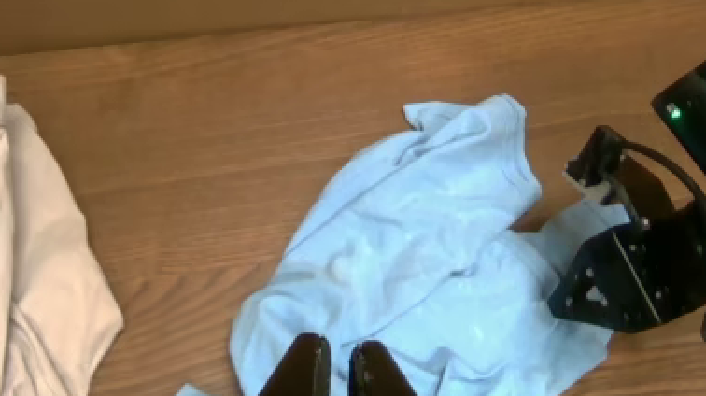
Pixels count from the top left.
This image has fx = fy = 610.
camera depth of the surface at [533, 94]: 0.621 metres
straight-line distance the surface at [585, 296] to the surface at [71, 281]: 0.389 metres
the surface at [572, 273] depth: 0.450 metres
